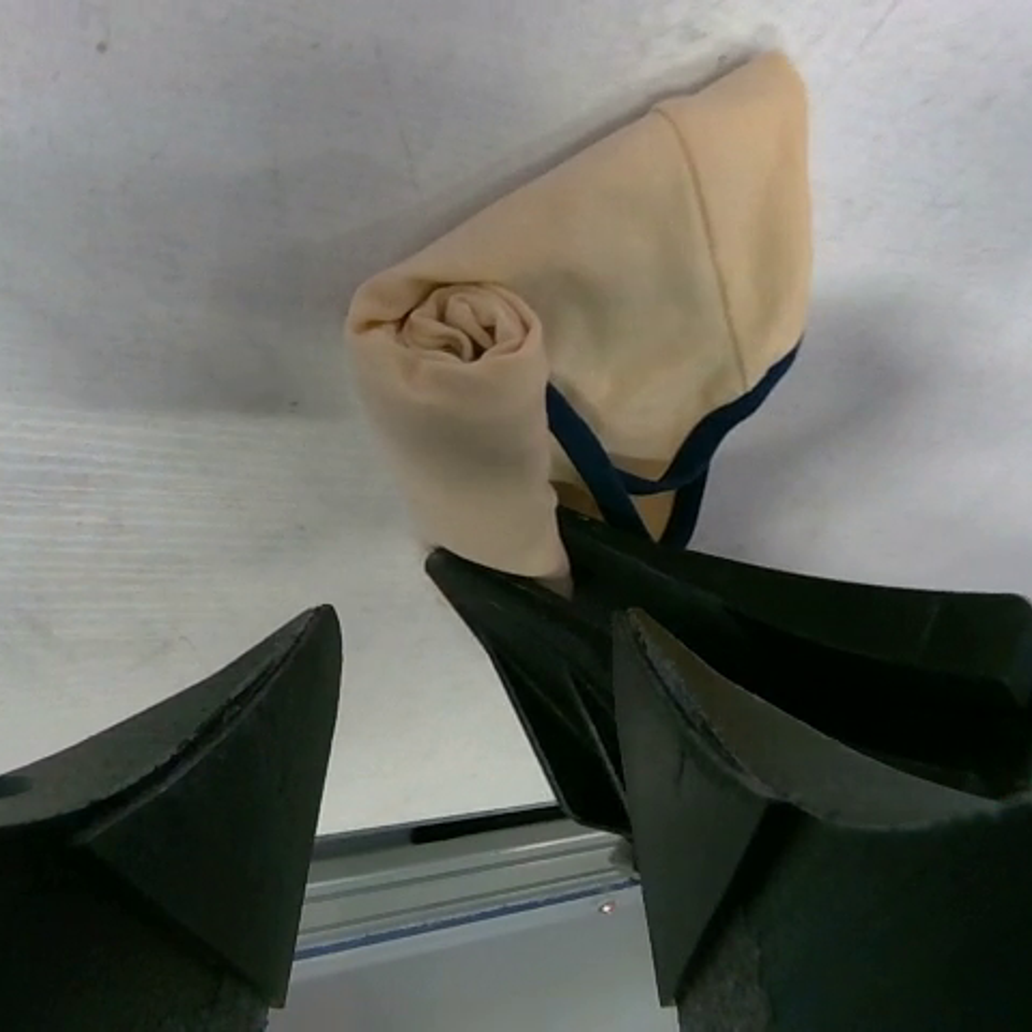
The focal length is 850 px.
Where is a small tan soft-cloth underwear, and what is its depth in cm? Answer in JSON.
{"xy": [637, 280], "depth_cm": 17.5}
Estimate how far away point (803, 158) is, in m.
0.17
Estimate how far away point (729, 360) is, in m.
0.20
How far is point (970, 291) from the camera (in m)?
0.23
